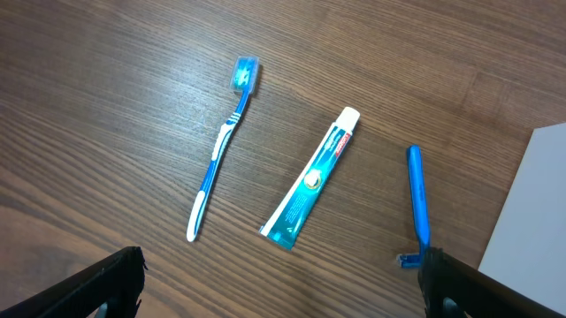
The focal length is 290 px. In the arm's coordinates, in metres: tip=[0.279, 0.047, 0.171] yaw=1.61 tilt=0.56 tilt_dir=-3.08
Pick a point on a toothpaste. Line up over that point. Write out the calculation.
Toothpaste: pixel (281, 228)
Spot straight below the gripper: (285, 215)
Gap right in the picture ≈ -0.004 m
Gap up in the picture ≈ -0.013 m
Picture right, in the arm's axes = (cos(yaw), sin(yaw)) = (cos(1.61), sin(1.61)) = (-0.039, 0.999)
Picture up, in the arm's axes = (-sin(yaw), cos(yaw)) = (-0.999, -0.039)
Move = gap right × picture right + gap up × picture up = -0.004 × (-0.039, 0.999) + (-0.013) × (-0.999, -0.039) = (0.013, -0.003) m
Target = tip + move = (0.279, 0.047) + (0.013, -0.003) = (0.292, 0.044) m
Distance to move = √(0.013² + (-0.003)²) = 0.013 m
Already lined up (within 0.02 m)? 0.013 < 0.02, so yes
